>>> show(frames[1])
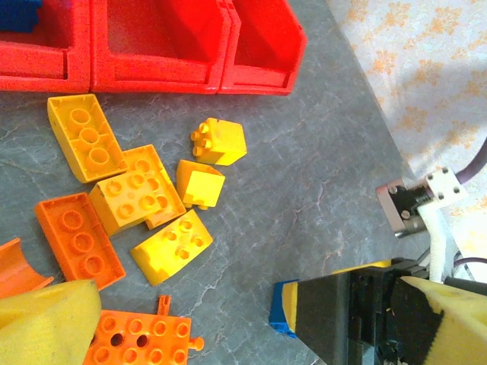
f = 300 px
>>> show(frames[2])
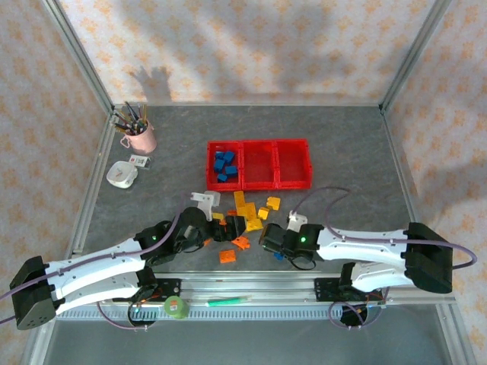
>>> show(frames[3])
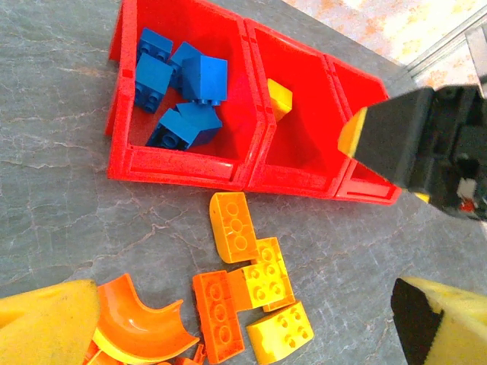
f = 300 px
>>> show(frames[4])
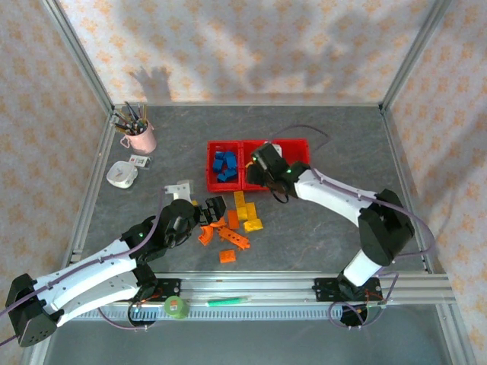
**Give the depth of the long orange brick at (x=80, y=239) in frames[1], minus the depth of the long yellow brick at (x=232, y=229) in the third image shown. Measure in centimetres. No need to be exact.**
-7

